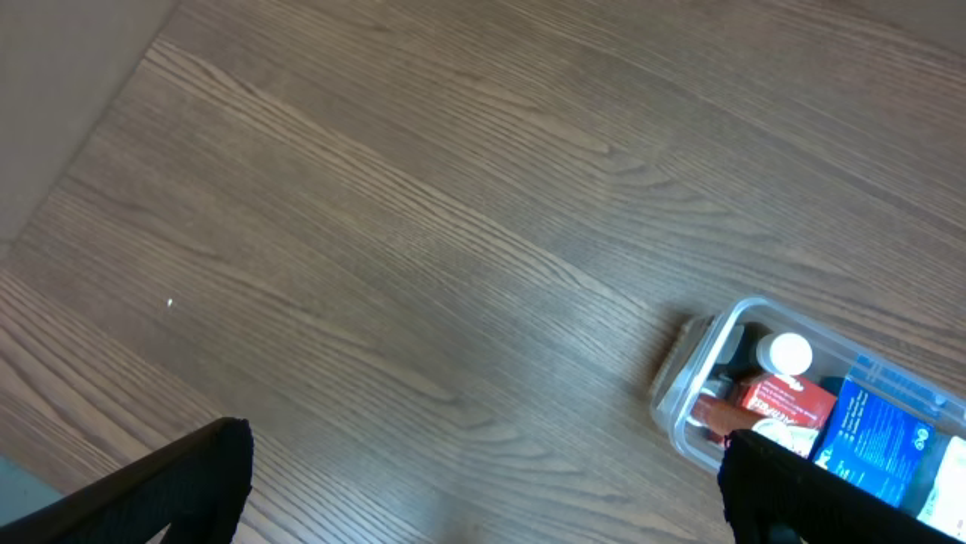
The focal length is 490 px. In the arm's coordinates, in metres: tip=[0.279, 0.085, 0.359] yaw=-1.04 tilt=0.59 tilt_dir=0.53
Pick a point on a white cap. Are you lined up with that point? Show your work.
White cap: at (782, 349)
Spot straight below the gripper: (483, 360)
Offset right in the image ≈ 0.209 m
Offset up in the image ≈ 0.014 m
Image right, in the arm's axes = (cos(yaw), sin(yaw)) = (cos(-1.04), sin(-1.04)) = (0.506, -0.862)
Image up, in the arm's axes = (-sin(yaw), cos(yaw)) = (0.862, 0.506)
Move = offset right × image right + offset up × image up = 0.209 × (0.506, -0.862) + 0.014 × (0.862, 0.506) = (0.118, -0.173) m
Goal = tip + move = (0.279, 0.085) + (0.118, -0.173) = (0.397, -0.088) m
Distance to move = √(0.118² + (-0.173)²) = 0.209 m
Lined up (within 0.02 m)? 0.209 ≥ 0.02, so no
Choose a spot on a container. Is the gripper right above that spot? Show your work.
Container: at (842, 360)
Spot straight below the gripper: (483, 360)
Offset right in the image ≈ 0.278 m
Offset up in the image ≈ 0.006 m
Image right, in the arm's axes = (cos(yaw), sin(yaw)) = (cos(-1.04), sin(-1.04)) = (0.506, -0.862)
Image up, in the arm's axes = (-sin(yaw), cos(yaw)) = (0.862, 0.506)
Move = offset right × image right + offset up × image up = 0.278 × (0.506, -0.862) + 0.006 × (0.862, 0.506) = (0.146, -0.237) m
Goal = tip + move = (0.279, 0.085) + (0.146, -0.237) = (0.425, -0.152) m
Distance to move = √(0.146² + (-0.237)²) = 0.278 m
Lined up (within 0.02 m)? 0.278 ≥ 0.02, so no
